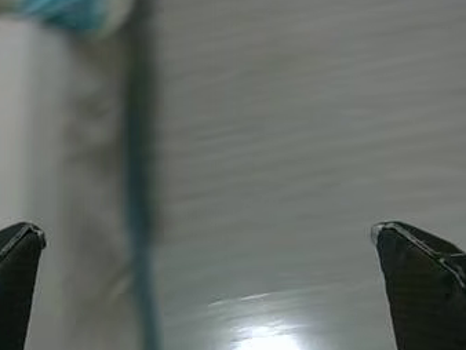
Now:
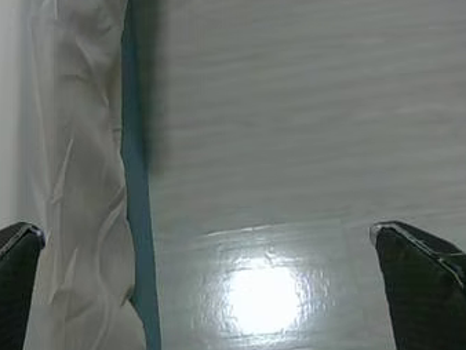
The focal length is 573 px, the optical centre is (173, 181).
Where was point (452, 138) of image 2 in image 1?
[443, 202]
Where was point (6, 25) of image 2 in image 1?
[16, 112]
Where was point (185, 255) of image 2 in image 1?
[188, 326]
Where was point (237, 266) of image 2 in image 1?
[241, 335]
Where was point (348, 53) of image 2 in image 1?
[337, 123]
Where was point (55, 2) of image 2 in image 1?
[62, 88]
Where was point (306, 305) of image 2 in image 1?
out of view
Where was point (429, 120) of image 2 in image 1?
[419, 185]
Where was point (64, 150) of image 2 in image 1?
[71, 227]
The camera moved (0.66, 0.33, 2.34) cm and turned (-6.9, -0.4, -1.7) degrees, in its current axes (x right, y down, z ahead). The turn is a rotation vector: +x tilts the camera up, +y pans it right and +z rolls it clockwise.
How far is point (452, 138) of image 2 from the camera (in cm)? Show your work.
In image 1: (443, 202)
Lens distortion: small
With the camera's turn undone = (443, 202) rotated by (6.9, 0.4, 1.7) degrees = (449, 141)
Disparity in x = 449 − 452 = -3 px, too small to triangulate
Estimated depth ≈ 89.0 cm
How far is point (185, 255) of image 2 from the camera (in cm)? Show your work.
In image 1: (188, 326)
Lens distortion: small
With the camera's turn undone = (188, 326) rotated by (6.9, 0.4, 1.7) degrees = (188, 255)
Disparity in x = 188 − 185 = 3 px, too small to triangulate
Estimated depth ≈ 87.5 cm
